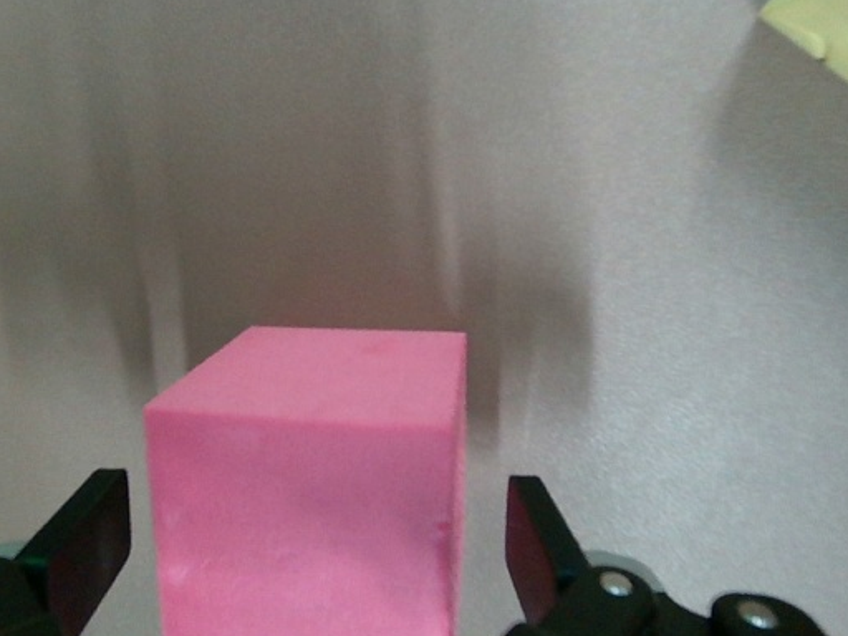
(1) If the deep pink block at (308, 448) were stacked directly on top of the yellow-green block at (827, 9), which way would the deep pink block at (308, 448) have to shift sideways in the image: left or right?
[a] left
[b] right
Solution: b
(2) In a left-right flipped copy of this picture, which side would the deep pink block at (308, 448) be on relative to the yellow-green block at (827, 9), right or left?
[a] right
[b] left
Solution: a
